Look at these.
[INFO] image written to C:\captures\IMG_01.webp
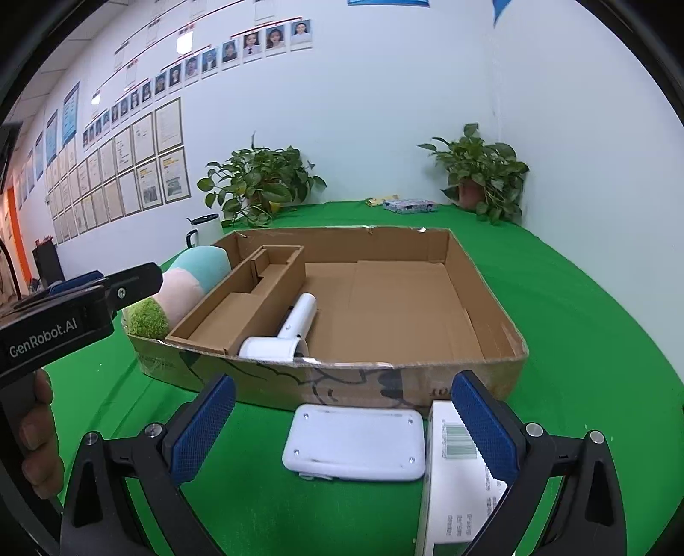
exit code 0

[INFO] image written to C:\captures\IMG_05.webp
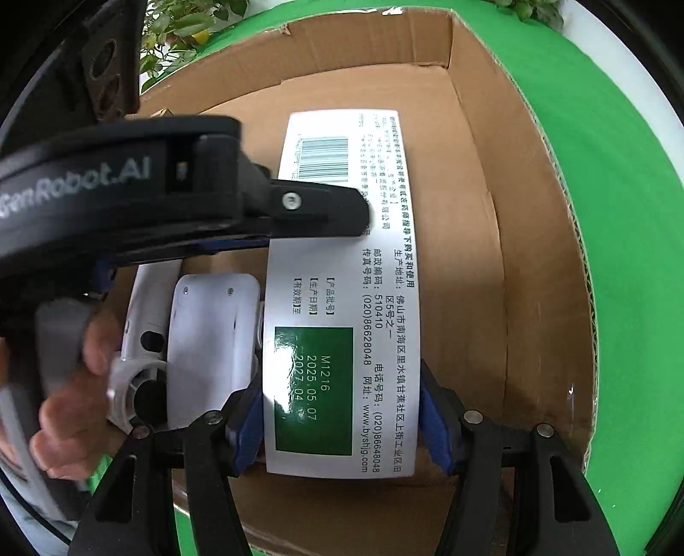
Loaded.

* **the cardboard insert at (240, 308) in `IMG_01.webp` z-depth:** 30.3 centimeters.
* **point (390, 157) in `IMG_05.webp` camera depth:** 10.7 centimeters.
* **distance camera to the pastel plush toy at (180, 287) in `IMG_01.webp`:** 26.3 centimeters.
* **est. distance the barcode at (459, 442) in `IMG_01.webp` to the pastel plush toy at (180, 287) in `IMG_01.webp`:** 31.4 centimeters.
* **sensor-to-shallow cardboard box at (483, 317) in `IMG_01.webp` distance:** 27.8 centimeters.
